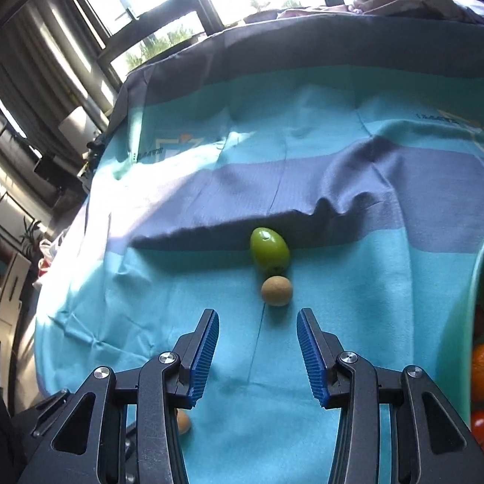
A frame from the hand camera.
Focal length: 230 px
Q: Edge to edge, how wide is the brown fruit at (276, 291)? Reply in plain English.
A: The breadth of the brown fruit at (276, 291) is about 26 millimeters.
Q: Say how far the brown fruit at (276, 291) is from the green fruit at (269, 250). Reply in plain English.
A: The distance separating the brown fruit at (276, 291) and the green fruit at (269, 250) is roughly 36 millimeters.
